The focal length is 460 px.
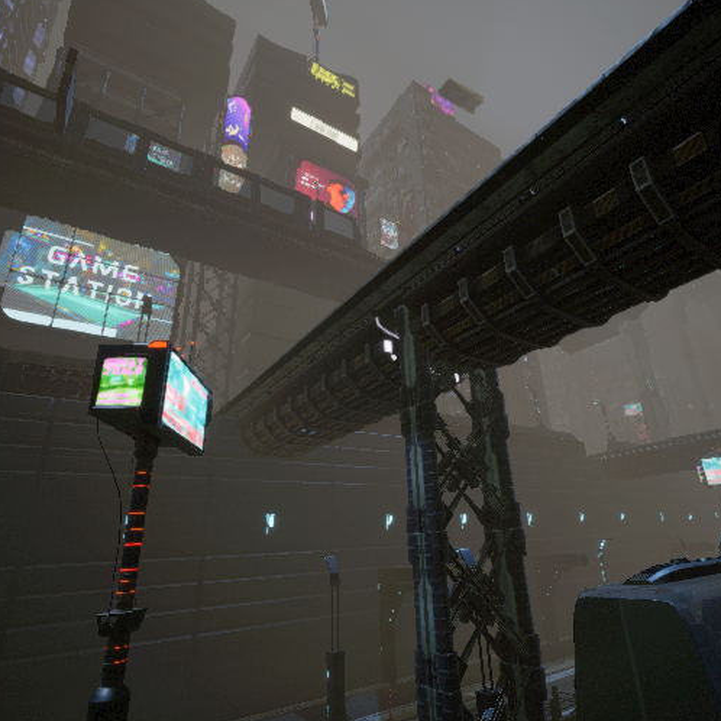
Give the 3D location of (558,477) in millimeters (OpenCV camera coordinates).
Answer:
(14925, 8750, 33473)

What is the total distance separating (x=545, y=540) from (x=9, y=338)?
3525 centimetres

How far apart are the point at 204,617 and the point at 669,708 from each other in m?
17.0

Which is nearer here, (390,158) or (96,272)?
(96,272)

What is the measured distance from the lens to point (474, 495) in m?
28.4

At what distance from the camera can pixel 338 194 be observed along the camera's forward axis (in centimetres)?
4423

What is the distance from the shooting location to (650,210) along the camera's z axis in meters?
6.87

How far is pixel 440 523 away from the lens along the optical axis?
33.3 ft

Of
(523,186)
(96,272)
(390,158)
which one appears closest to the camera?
(523,186)

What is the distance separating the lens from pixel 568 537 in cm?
3165

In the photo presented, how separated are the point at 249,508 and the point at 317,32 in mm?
56567

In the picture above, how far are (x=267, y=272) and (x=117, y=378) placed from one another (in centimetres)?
2402

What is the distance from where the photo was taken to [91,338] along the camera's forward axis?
30.5 meters

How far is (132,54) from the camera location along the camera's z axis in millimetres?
40660

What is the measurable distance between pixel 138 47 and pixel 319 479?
129ft

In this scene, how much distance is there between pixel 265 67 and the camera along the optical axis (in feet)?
156

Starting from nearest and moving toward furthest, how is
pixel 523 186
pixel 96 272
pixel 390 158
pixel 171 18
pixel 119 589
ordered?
pixel 119 589 → pixel 523 186 → pixel 96 272 → pixel 171 18 → pixel 390 158

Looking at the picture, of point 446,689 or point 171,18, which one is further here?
point 171,18

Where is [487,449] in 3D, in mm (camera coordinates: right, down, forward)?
(3560, 2474, 12571)

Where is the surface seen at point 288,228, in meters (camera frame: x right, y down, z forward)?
(-4.15, -7.93, 28.33)

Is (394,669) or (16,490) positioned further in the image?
(394,669)

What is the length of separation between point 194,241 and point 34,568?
59.5ft

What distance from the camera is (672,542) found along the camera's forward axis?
39.0 meters
